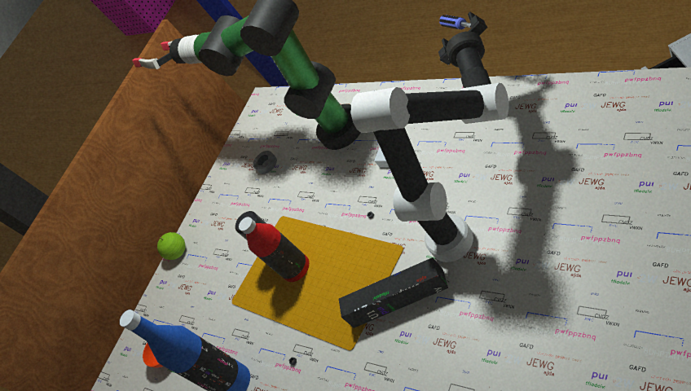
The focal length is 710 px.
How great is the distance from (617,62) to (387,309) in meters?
1.552

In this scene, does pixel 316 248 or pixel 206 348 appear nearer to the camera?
pixel 206 348

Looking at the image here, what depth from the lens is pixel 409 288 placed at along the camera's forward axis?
1.238m

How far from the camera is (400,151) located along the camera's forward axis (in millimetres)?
1128

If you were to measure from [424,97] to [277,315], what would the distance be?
0.555 m

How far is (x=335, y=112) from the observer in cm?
156.3

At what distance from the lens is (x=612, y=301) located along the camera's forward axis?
1.093 meters

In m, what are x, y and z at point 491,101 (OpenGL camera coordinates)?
(0.250, 0.161, -1.208)

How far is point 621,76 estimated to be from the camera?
132.4cm

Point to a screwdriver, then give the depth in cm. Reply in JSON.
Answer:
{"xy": [454, 22], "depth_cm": 137.7}

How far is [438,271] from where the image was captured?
4.076 feet

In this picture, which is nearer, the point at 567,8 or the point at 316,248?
the point at 316,248

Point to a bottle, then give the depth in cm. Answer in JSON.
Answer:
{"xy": [189, 354], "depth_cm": 124.2}

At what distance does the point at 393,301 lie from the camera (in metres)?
1.262

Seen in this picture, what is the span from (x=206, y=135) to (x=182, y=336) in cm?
82.3

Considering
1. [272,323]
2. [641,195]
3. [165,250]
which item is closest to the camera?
[641,195]

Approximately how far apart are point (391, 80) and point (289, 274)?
167.5cm

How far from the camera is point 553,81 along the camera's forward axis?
140.2 cm

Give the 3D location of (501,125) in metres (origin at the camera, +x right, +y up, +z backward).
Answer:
(0.311, 0.140, -1.407)
